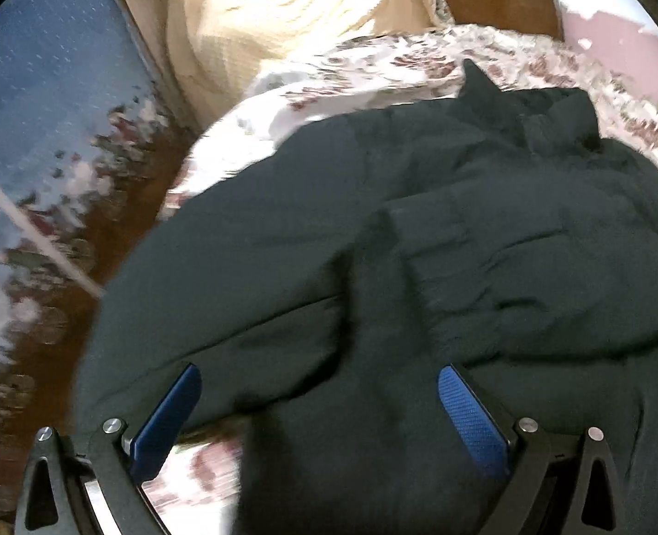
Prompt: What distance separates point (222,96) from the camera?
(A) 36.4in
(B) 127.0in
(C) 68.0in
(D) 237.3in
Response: A

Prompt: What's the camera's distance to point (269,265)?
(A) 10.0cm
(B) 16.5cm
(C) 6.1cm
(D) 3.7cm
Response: B

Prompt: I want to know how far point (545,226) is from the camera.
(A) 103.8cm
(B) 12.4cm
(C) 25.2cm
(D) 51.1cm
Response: B

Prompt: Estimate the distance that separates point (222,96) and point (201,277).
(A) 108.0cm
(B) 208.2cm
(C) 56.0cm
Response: A

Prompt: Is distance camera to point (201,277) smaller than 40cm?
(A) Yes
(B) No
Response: A

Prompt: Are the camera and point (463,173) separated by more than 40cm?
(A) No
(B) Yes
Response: A

